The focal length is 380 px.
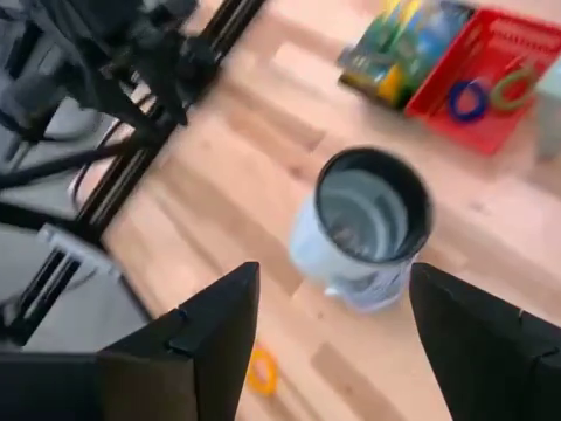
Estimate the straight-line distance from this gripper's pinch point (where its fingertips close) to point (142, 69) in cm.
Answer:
32.0

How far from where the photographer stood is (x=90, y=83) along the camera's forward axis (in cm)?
33.2

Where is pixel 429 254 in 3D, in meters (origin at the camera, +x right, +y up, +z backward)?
(0.178, -0.052, -0.444)

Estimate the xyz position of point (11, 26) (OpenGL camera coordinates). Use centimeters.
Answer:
(-69.6, 47.7, -101.5)

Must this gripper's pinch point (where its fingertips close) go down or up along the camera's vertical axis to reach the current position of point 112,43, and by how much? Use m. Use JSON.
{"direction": "up", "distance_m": 0.160}

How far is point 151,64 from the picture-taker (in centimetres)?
35.5

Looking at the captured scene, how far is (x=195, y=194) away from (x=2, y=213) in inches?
11.77

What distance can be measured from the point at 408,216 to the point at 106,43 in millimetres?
308

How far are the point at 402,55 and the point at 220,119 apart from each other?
0.339 metres

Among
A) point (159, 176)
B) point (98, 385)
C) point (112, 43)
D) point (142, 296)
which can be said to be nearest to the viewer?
point (98, 385)

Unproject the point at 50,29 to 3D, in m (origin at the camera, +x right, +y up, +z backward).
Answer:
(-0.189, 0.149, -0.321)

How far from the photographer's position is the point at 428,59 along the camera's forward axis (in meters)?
0.473

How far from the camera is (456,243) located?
43.2 cm

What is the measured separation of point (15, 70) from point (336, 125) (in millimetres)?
871

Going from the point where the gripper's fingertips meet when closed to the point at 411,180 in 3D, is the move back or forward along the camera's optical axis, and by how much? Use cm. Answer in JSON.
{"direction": "forward", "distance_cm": 23.2}

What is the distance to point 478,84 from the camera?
45.9 cm

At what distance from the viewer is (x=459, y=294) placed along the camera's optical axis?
0.080 metres

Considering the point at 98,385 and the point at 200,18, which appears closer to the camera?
the point at 98,385

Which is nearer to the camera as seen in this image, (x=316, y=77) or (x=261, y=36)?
(x=316, y=77)

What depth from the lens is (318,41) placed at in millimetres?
616

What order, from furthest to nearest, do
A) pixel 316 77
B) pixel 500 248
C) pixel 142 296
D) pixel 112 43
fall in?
pixel 142 296 > pixel 316 77 > pixel 500 248 > pixel 112 43

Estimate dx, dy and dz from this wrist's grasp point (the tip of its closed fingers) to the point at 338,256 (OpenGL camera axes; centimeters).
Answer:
(3.4, -2.0, -21.5)

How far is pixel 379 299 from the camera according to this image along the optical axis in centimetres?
44.2

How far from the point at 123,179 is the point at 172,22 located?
0.452 metres

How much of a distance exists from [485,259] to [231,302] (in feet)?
1.357

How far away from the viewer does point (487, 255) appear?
0.412 m
